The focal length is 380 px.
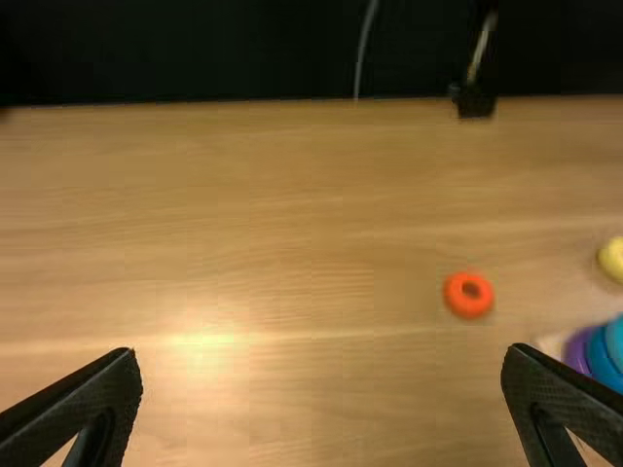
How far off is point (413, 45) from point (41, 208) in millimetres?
559

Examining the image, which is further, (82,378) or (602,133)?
(602,133)

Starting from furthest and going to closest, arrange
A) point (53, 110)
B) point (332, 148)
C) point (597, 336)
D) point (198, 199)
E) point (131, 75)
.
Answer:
point (131, 75) → point (53, 110) → point (332, 148) → point (198, 199) → point (597, 336)

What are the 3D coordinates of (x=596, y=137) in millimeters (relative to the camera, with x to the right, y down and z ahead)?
(382, -128, 511)

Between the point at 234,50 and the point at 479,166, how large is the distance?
0.403 meters

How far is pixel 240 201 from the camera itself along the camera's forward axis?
426 millimetres

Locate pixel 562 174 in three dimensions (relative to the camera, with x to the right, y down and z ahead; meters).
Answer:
(0.303, -0.070, 0.463)

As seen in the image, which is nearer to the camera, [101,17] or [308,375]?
[308,375]

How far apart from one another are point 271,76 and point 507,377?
2.054 ft

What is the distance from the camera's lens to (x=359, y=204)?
1.395ft

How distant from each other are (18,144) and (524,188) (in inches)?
24.84

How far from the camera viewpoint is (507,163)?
1.556 ft

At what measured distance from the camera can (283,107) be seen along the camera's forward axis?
54.3 centimetres

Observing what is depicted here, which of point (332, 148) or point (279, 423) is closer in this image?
point (279, 423)

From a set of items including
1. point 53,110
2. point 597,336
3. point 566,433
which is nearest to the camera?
point 566,433

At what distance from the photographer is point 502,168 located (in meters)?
0.467

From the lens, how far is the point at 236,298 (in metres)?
0.349

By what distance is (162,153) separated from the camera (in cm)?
47.6

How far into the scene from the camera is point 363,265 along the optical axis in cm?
37.4

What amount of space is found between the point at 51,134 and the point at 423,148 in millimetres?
489

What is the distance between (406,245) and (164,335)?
244mm

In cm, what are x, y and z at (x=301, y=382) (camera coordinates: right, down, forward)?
(-1.1, 12.0, 30.2)

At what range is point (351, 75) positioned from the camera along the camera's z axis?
0.630 metres
